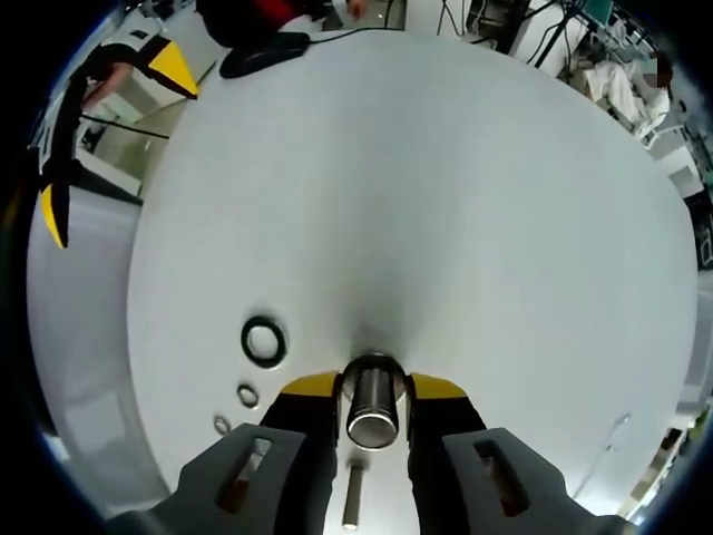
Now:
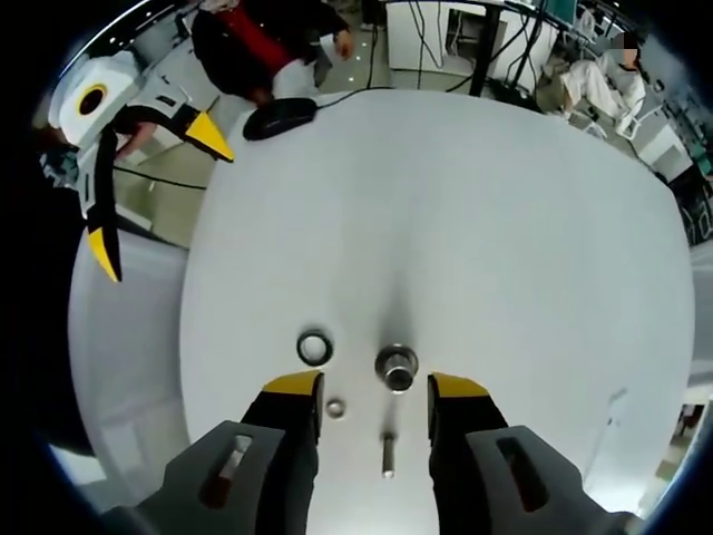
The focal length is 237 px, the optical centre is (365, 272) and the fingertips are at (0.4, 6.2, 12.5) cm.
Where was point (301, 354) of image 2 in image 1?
[246, 348]
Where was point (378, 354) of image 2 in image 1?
[349, 362]
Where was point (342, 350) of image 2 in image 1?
[300, 349]
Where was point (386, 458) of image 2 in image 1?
[349, 500]
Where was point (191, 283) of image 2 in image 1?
[140, 250]
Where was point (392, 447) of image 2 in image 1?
[360, 481]
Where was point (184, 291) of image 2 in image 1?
[132, 258]
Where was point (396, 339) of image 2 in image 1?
[373, 342]
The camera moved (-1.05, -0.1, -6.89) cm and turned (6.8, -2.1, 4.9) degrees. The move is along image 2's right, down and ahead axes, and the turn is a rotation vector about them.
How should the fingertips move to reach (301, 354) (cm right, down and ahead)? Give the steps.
In image 1: (246, 348)
Lens distortion: too large to triangulate
Estimated depth ≈ 20.7 cm
Right of the camera ≈ -6.0 cm
Down from the camera ≈ 7.7 cm
Offset = (right, down, depth) - fingertips = (-6.0, 7.7, 20.7) - (0.4, 6.2, 12.5) = (-6.4, 1.5, 8.2) cm
Between the fingers? no
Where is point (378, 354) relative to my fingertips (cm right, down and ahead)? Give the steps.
In image 1: (349, 362)
Lens distortion: small
Corrected for the turn = (349, 362) rotated by (-6.8, 2.1, -4.9) degrees = (366, 396)
Shift in y = 396 - 354 = 42 px
Pixels from centre = 396 - 272 = 124 px
Depth = (focal length × move down - pixels from centre × move ahead) / shift = (237 × (-0.1) - 124 × (-6.89)) / 42 = (-23.7 - (-854.36)) / 42 = 830.66 / 42 = 19.8 cm
Right of the camera ≈ 1.1 cm
Down from the camera ≈ 7.2 cm
Offset = (right, down, depth) - fingertips = (1.1, 7.2, 19.8) - (0.4, 6.2, 12.5) = (0.7, 1.0, 7.3) cm
Between the fingers? no
